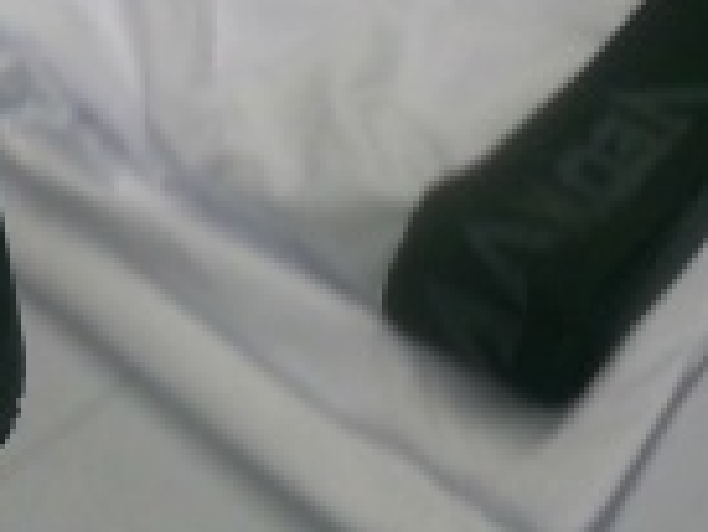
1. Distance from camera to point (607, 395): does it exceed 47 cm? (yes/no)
no
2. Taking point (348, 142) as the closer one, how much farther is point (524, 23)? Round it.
4 cm.
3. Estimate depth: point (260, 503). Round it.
20 cm.
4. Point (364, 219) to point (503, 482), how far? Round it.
It's about 5 cm.
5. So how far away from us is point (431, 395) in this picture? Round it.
It's about 21 cm away.
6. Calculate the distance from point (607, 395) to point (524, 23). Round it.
My estimate is 9 cm.
